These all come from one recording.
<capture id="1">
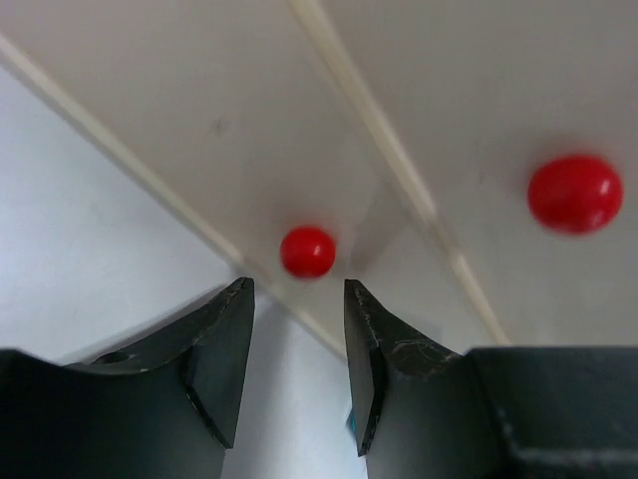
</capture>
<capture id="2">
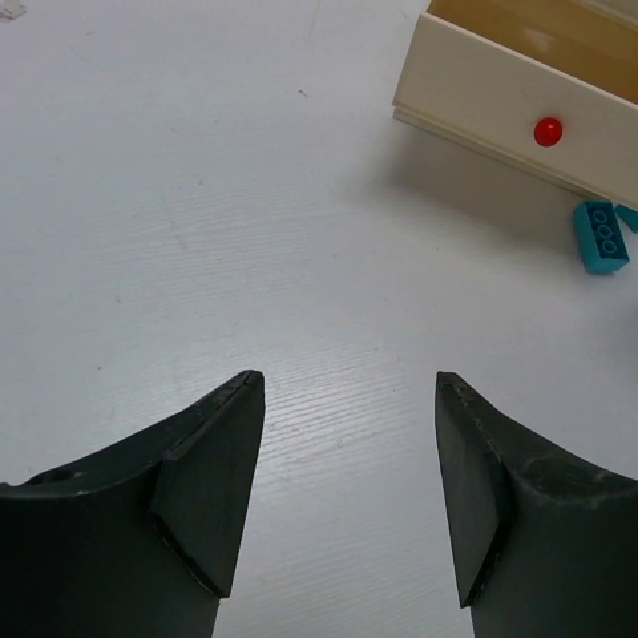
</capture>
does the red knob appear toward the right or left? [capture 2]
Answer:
right
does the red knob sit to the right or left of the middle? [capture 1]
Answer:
right
